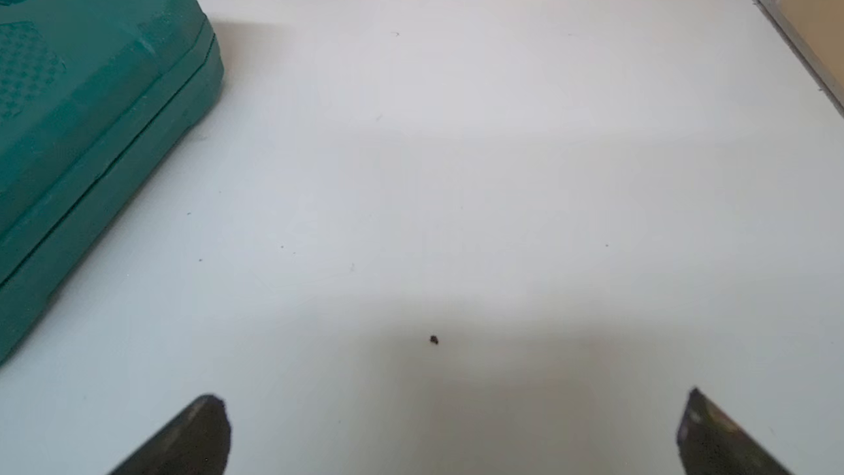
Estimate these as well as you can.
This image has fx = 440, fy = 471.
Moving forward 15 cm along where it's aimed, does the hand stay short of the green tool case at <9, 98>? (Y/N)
N

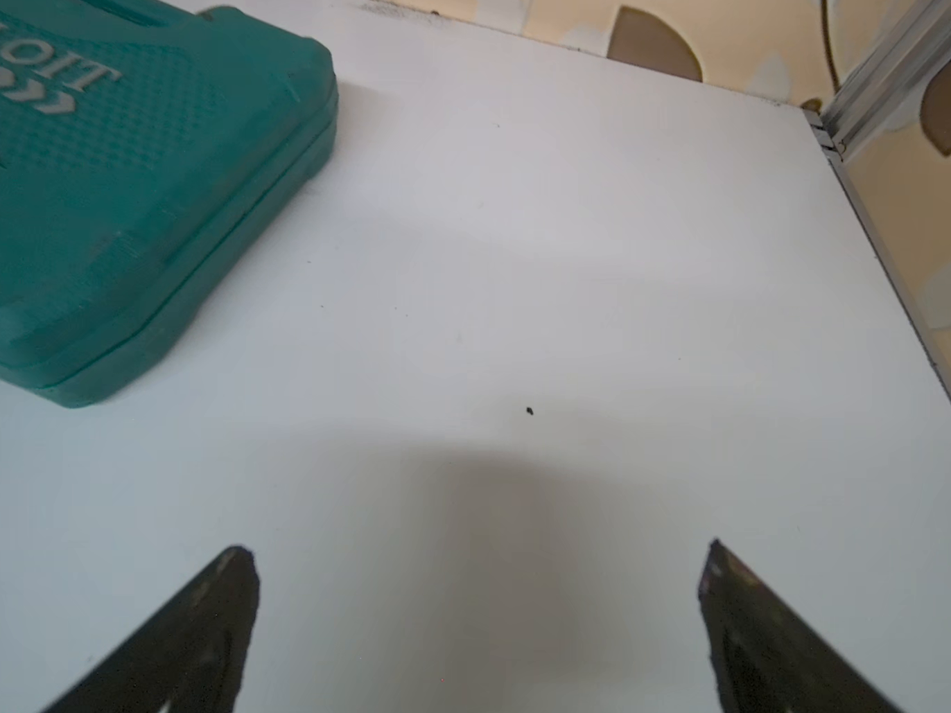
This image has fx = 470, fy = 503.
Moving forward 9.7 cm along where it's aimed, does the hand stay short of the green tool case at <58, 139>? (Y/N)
Y

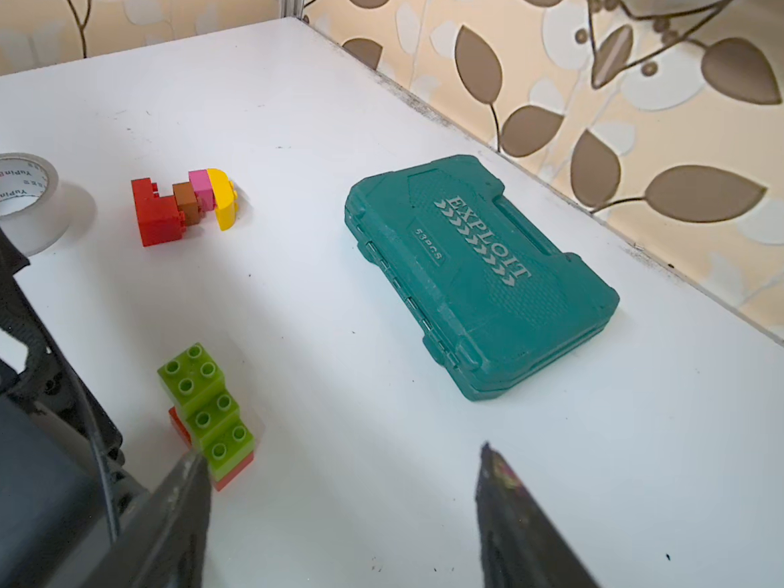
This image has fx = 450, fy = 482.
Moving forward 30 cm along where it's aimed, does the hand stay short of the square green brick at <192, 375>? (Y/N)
N

